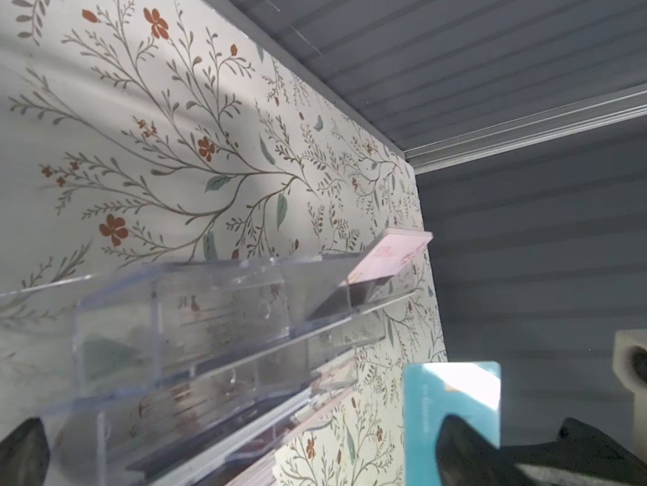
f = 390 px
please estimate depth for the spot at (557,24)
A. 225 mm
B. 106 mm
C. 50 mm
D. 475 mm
D
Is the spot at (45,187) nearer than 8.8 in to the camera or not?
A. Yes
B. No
A
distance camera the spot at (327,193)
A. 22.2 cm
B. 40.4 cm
B
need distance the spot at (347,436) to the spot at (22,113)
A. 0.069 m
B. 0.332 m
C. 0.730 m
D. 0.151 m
B
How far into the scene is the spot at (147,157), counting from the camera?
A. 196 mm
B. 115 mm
A
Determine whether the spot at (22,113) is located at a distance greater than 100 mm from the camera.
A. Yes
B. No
A
